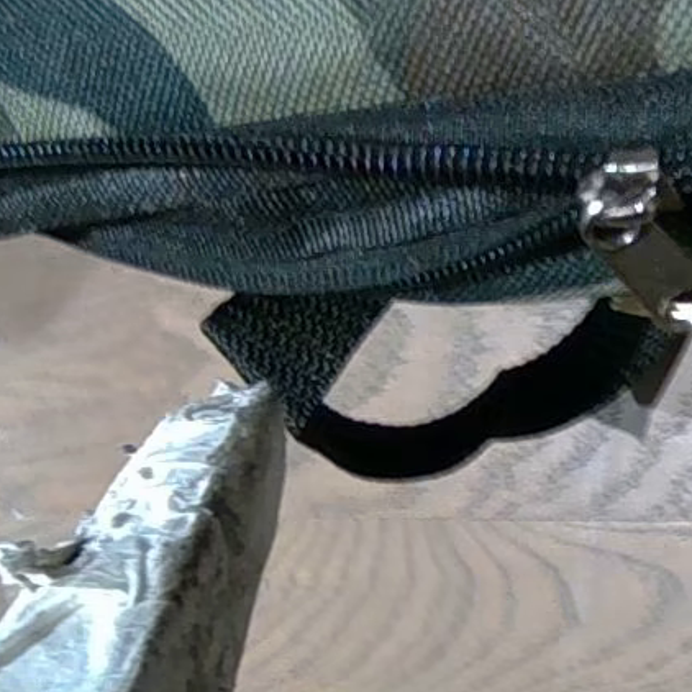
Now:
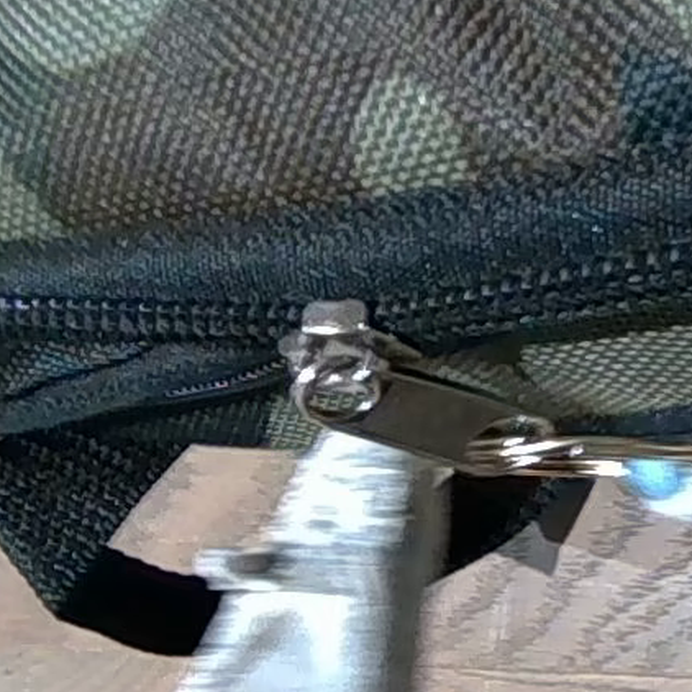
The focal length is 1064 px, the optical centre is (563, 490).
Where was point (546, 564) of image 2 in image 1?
[638, 425]
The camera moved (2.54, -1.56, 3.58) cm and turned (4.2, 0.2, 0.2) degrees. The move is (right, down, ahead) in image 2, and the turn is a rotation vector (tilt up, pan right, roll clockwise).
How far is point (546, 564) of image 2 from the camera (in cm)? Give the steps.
In image 1: (638, 425)
Lens distortion: small
With the camera's turn undone = (638, 425) rotated by (-4.2, -0.2, -0.2) degrees = (634, 503)
Shift in x = 634 - 546 = 88 px
Pixels from centre = 634 - 563 = 71 px
Depth = (focal length · move right - pixels from centre · move ahead) / shift = (1064 · 2.54 - 71 · 3.58) / 88 = (2702.56 - 254.18) / 88 = 2448.38 / 88 = 27.8 cm
